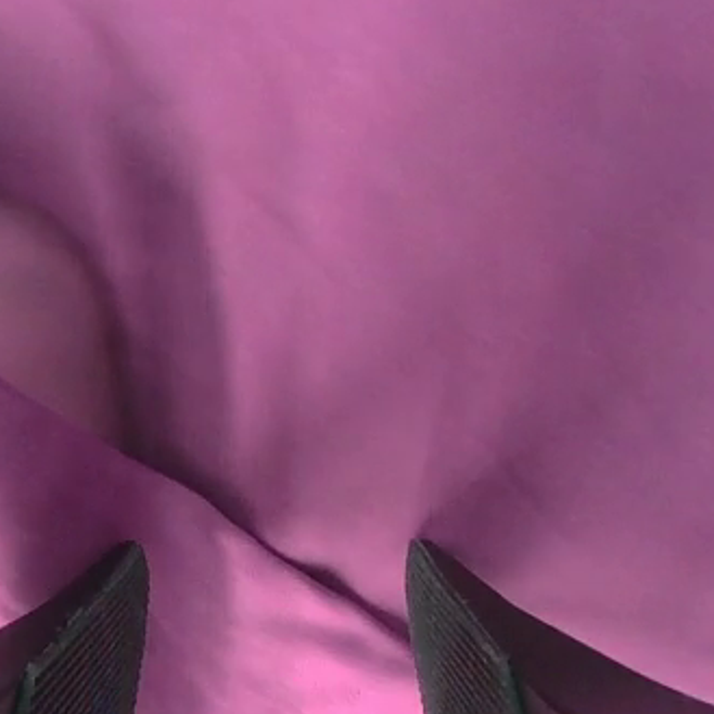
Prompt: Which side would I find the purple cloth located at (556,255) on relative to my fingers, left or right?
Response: right

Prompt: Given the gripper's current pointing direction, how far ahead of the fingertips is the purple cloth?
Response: ~1.2 centimeters

